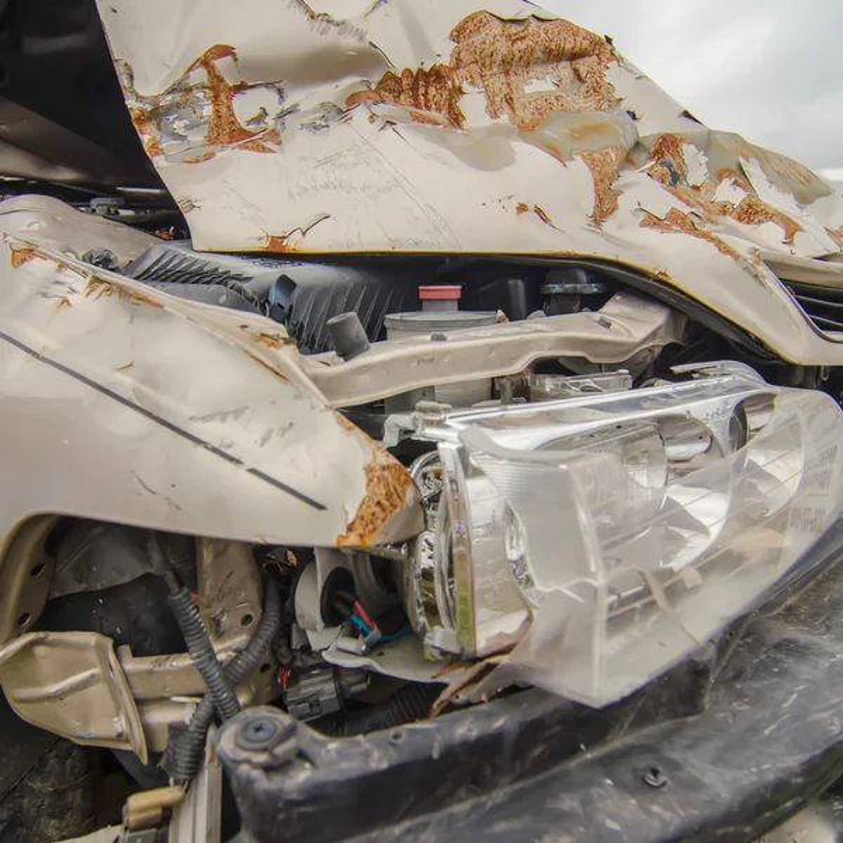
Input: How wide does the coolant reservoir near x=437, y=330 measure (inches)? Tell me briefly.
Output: The coolant reservoir near x=437, y=330 has a width of 5.2 in.
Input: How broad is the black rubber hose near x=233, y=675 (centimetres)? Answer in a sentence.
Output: From the image, the width of the black rubber hose near x=233, y=675 is estimated at 2.8 cm.
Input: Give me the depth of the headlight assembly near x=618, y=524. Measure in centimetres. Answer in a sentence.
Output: Along the camera's viewing axis, the headlight assembly near x=618, y=524 is 82.6 cm out.
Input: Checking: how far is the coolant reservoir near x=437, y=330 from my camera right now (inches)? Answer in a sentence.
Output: The z-distance from the camera to the coolant reservoir near x=437, y=330 is 42.7 in.
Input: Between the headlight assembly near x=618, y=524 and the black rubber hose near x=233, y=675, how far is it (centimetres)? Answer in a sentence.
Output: In the real scene, the black rubber hose near x=233, y=675 and the headlight assembly near x=618, y=524 are separated by 41.5 cm, point to point.
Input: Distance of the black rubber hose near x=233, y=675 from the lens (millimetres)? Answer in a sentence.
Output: The black rubber hose near x=233, y=675 sits 958 mm from the camera.
